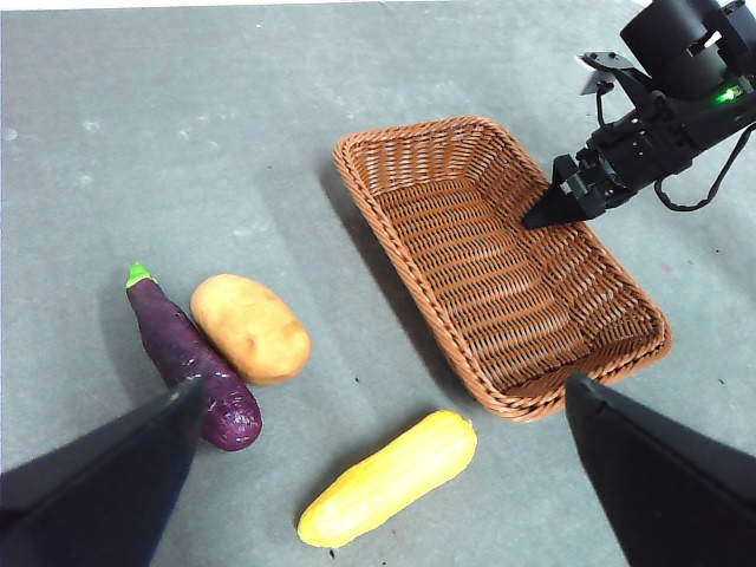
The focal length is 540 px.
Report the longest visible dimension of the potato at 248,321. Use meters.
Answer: 0.092 m
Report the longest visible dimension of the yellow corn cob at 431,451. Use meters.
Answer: 0.132 m
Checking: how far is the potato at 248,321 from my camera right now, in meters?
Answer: 0.364 m
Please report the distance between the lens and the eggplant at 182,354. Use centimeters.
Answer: 35.9 cm
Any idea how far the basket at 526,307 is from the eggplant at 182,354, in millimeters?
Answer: 296 mm
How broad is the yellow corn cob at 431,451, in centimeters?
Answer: 3.7 cm
